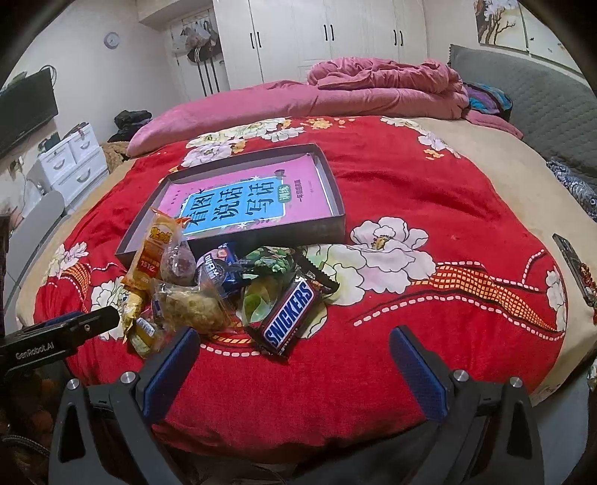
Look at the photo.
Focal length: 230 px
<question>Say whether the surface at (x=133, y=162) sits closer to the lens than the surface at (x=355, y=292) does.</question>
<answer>no</answer>
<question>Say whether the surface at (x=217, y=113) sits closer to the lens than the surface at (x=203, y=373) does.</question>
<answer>no</answer>
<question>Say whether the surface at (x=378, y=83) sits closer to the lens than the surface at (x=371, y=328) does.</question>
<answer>no</answer>
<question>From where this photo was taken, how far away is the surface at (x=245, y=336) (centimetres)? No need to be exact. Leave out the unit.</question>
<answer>19</answer>
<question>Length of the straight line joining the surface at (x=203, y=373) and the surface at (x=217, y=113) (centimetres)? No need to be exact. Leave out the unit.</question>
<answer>78</answer>
